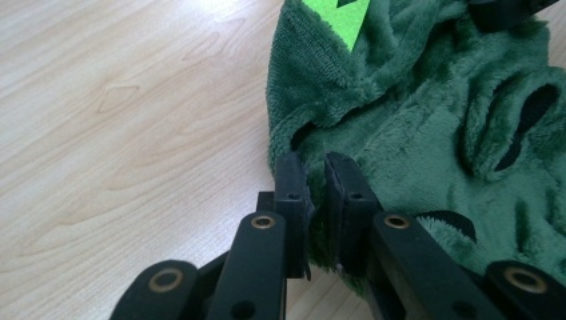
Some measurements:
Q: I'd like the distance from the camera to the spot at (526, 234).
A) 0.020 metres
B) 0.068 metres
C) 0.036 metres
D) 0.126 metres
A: D
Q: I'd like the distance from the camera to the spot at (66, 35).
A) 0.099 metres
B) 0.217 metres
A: B
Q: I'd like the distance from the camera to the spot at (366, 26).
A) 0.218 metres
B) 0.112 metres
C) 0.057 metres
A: B
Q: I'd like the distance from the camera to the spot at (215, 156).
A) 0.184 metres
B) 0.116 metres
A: A
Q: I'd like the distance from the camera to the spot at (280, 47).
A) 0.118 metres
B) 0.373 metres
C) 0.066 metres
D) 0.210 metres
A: A
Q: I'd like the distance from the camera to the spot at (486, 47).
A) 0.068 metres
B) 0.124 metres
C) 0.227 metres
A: B
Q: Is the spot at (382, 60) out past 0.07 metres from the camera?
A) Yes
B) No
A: A
